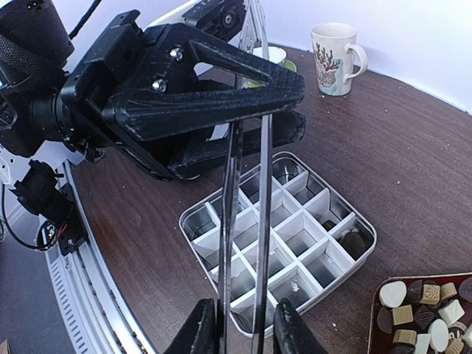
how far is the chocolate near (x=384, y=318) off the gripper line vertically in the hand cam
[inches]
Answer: down by 5.7
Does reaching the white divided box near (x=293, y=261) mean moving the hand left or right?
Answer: right
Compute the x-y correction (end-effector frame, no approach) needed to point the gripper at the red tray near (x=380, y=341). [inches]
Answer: right by 6.1, then down by 6.5
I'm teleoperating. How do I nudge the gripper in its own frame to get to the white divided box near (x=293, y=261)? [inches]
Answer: right by 2.2, then down by 3.9, then forward by 5.2
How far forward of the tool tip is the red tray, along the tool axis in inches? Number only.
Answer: 2.1
